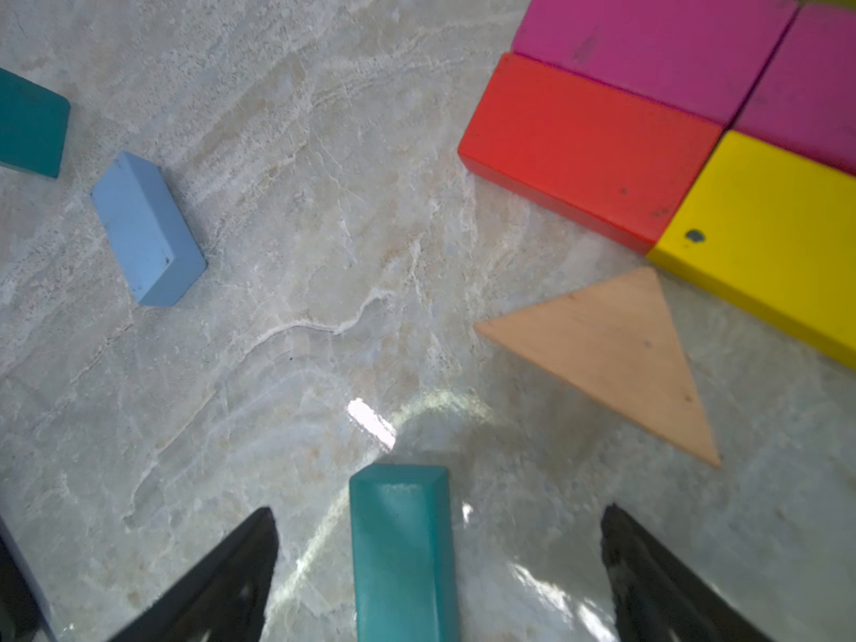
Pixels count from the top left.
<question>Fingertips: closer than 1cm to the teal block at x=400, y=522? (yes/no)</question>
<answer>No.</answer>
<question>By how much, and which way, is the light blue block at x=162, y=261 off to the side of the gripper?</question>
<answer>Left: 11.6cm.</answer>
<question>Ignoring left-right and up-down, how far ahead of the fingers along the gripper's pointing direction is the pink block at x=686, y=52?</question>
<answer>About 4.5cm.</answer>
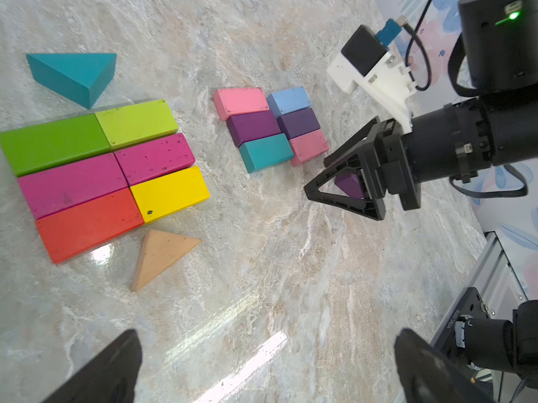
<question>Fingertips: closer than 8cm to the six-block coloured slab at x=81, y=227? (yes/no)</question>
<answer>No.</answer>
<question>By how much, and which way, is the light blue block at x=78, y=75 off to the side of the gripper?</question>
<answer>Left: 14.3cm.</answer>
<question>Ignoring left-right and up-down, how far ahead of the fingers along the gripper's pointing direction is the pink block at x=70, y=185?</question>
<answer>About 10.8cm.</answer>
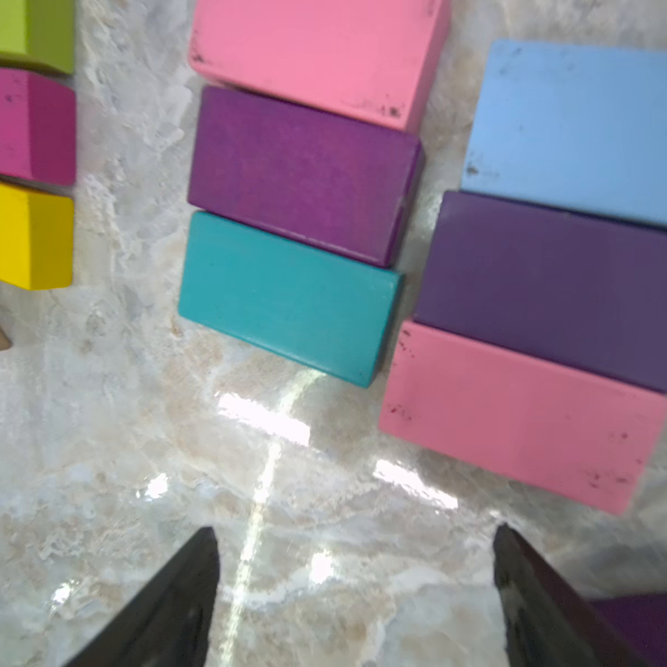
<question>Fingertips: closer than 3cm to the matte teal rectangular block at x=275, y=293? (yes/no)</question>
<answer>No.</answer>
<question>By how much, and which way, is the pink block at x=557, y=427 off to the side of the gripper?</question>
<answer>Right: 4.5cm.</answer>
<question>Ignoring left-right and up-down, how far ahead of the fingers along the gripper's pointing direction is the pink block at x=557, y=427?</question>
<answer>About 0.6cm.</answer>
